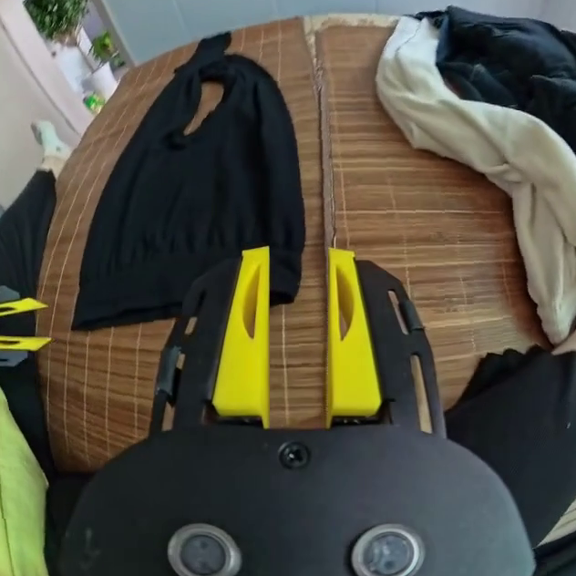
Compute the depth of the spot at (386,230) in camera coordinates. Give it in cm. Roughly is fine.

~36 cm

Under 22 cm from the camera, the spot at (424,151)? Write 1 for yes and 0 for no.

0

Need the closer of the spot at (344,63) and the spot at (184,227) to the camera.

the spot at (184,227)

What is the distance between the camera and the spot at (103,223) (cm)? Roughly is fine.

~48 cm

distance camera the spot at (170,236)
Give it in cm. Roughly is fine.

~41 cm

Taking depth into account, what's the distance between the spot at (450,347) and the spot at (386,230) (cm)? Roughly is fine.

~19 cm

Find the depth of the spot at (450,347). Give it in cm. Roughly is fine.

~29 cm

